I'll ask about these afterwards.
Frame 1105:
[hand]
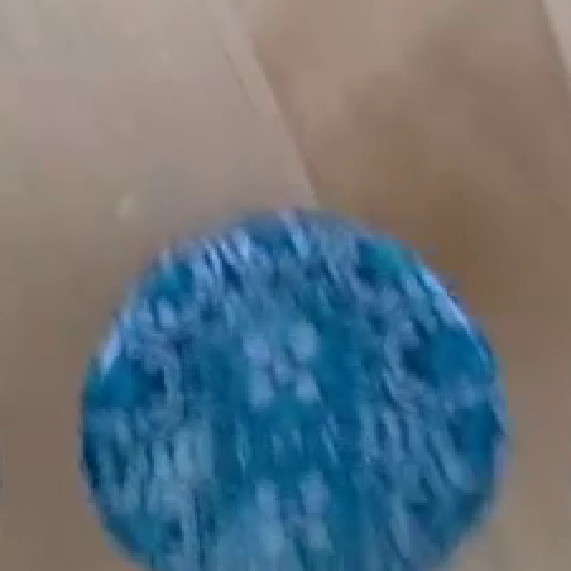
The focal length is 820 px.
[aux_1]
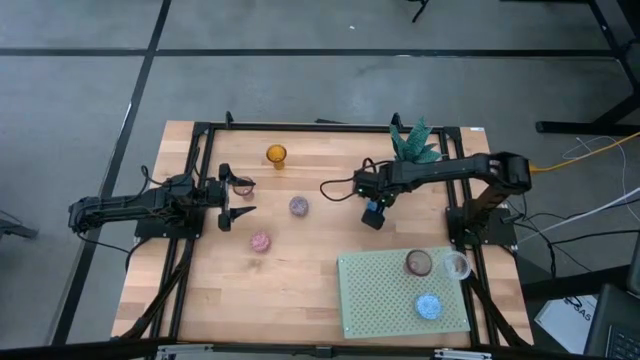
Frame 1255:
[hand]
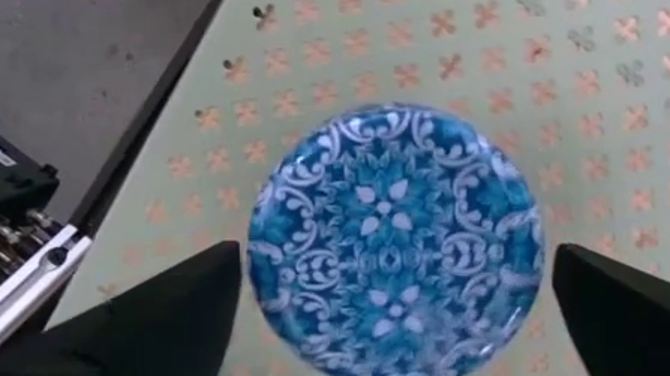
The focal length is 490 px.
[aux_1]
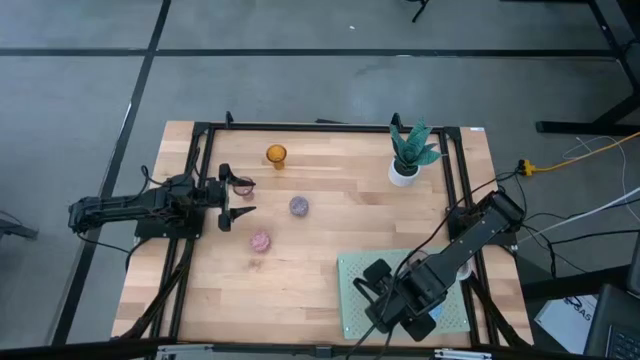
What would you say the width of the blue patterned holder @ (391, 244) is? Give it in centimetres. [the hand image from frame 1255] 5.7 cm
